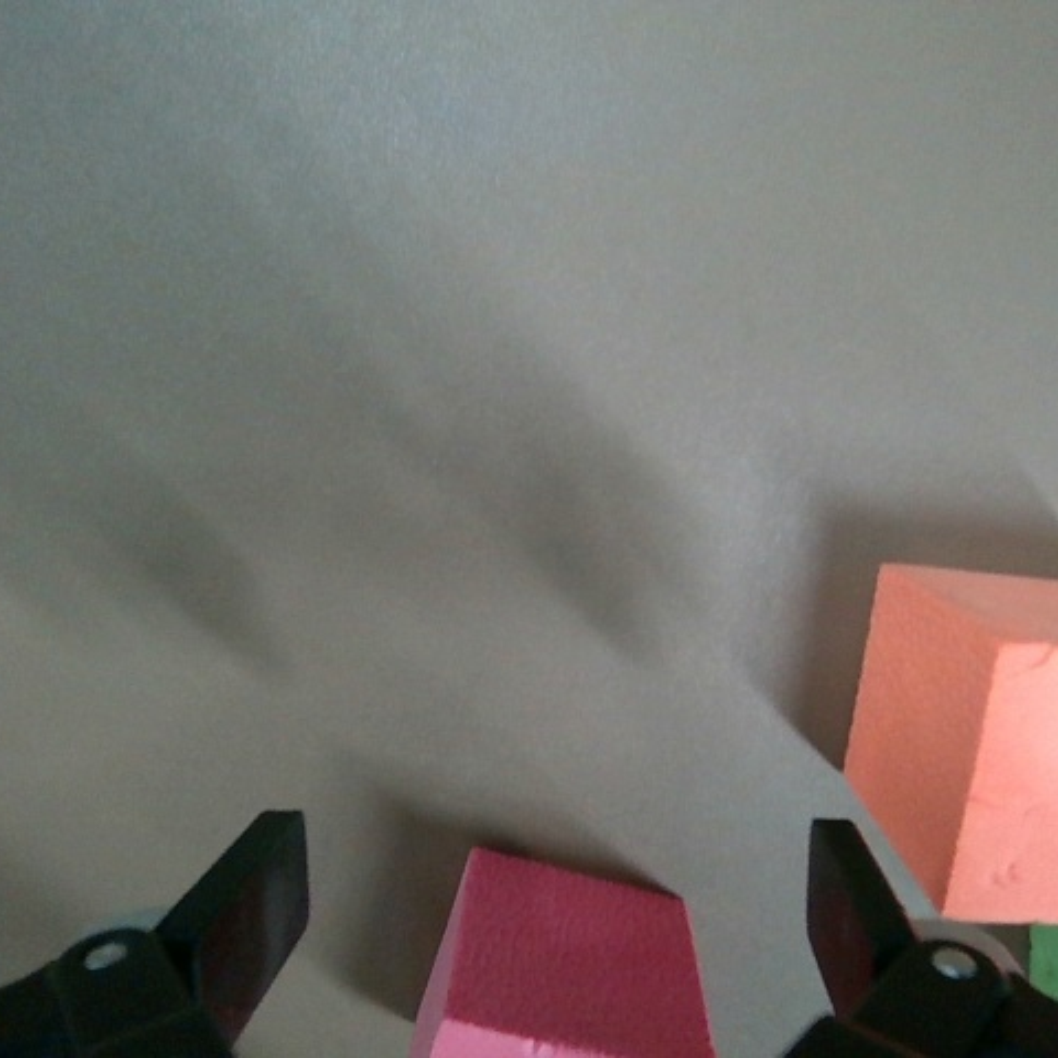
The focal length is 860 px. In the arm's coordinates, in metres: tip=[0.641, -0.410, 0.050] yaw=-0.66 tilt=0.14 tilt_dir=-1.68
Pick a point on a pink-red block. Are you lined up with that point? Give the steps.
Pink-red block: pixel (558, 964)
Where the gripper would land: (556, 739)
Offset right in the picture ≈ -0.001 m
Offset up in the picture ≈ -0.038 m
Picture right, in the arm's axes = (cos(yaw), sin(yaw)) = (cos(-0.66), sin(-0.66)) = (0.790, -0.613)
Picture up, in the arm's axes = (-sin(yaw), cos(yaw)) = (0.613, 0.790)
Move = offset right × picture right + offset up × picture up = -0.001 × (0.790, -0.613) + (-0.038) × (0.613, 0.790) = (-0.024, -0.029) m
Target = tip + move = (0.641, -0.410) + (-0.024, -0.029) = (0.617, -0.439) m
Length of the move = √((-0.024)² + (-0.029)²) = 0.038 m
Lined up (within 0.02 m)? 0.038 ≥ 0.02, so no
